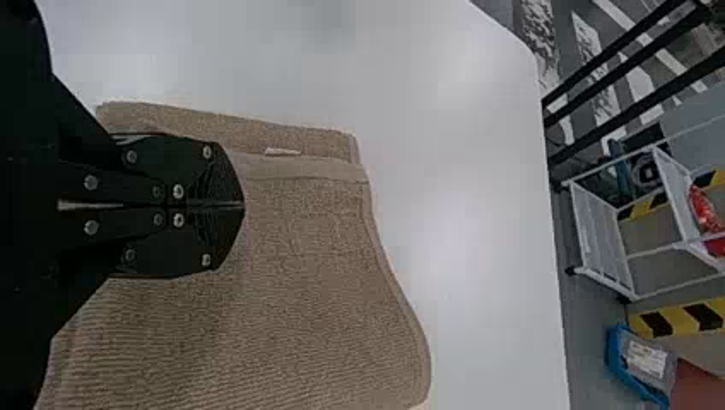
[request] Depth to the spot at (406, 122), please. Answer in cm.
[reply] 40.2 cm
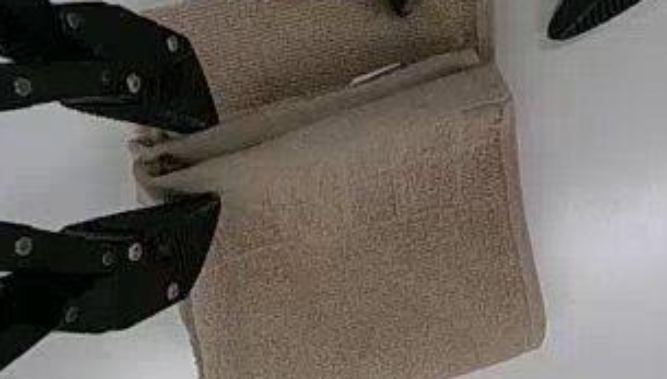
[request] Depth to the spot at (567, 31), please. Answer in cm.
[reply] 23.6 cm
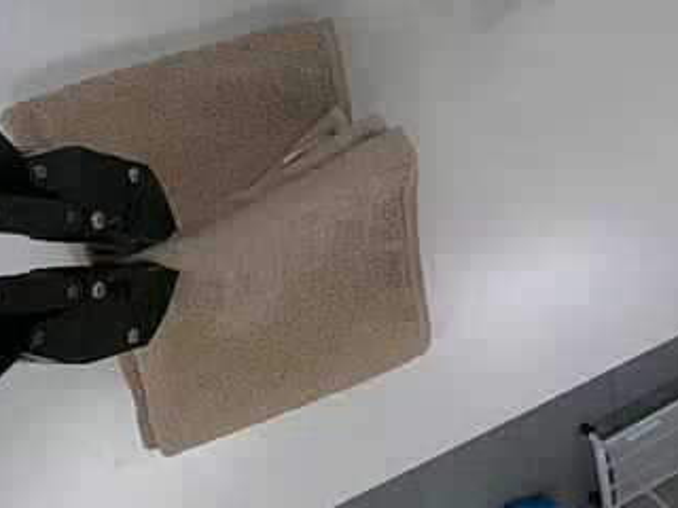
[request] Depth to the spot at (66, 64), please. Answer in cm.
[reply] 25.0 cm
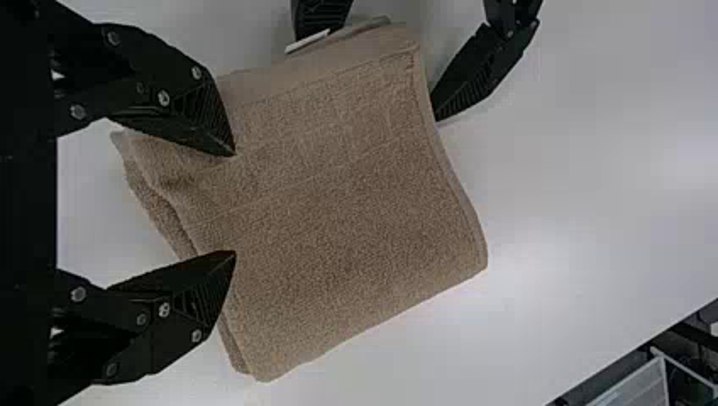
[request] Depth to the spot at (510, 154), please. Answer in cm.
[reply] 32.1 cm
